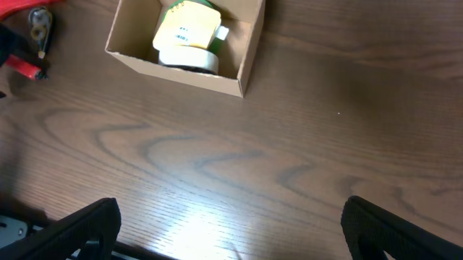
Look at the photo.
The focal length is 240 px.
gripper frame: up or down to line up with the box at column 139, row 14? up
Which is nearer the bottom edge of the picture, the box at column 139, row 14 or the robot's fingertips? the robot's fingertips
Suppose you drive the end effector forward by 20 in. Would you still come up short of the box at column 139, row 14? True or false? false
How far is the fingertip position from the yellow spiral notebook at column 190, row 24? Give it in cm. 27.2 cm
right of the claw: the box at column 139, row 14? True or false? false
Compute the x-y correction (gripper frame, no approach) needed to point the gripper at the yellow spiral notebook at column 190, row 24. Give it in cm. left 5.2 cm, up 6.8 cm
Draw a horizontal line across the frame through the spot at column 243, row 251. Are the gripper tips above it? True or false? true
